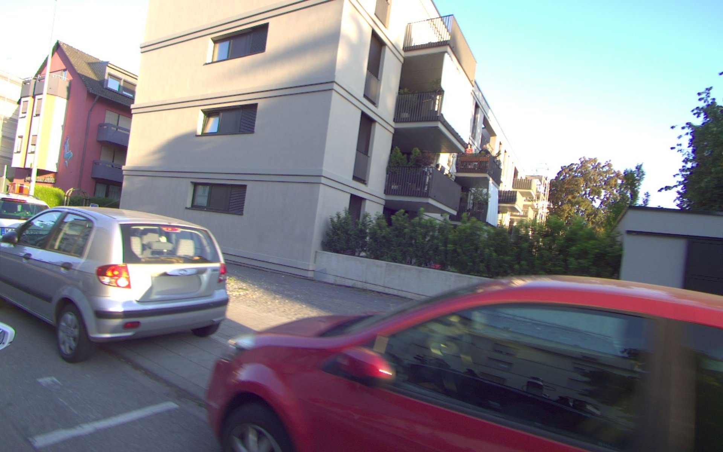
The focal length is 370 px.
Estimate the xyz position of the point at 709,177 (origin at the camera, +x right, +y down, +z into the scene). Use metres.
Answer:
(15.49, -2.54, 16.64)

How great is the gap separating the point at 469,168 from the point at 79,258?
21367mm

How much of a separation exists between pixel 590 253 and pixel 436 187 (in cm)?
721

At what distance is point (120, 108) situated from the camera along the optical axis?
2997 cm

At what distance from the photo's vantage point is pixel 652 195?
52.3 ft

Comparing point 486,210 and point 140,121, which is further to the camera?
point 486,210

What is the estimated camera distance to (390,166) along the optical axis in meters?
15.2

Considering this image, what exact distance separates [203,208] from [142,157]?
16.6 ft

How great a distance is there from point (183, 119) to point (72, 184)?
1834cm

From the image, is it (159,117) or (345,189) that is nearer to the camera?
(345,189)

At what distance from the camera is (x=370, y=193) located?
14.2 m

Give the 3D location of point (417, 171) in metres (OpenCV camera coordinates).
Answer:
(2.16, -2.48, 14.75)

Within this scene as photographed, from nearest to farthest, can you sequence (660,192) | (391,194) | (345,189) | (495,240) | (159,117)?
(495,240), (345,189), (391,194), (159,117), (660,192)

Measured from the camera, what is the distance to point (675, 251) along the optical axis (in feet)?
24.0

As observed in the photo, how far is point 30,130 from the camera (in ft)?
97.2

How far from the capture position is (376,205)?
582 inches

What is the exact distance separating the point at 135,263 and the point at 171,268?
1.13 feet

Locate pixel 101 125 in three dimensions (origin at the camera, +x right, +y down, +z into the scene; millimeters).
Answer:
(-20081, -8167, 28506)

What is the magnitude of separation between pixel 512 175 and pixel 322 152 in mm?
33234

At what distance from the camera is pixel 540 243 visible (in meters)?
8.49

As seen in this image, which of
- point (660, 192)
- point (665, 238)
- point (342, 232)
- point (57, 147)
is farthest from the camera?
point (57, 147)

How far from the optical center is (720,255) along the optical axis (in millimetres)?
6871

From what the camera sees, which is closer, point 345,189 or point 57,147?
point 345,189
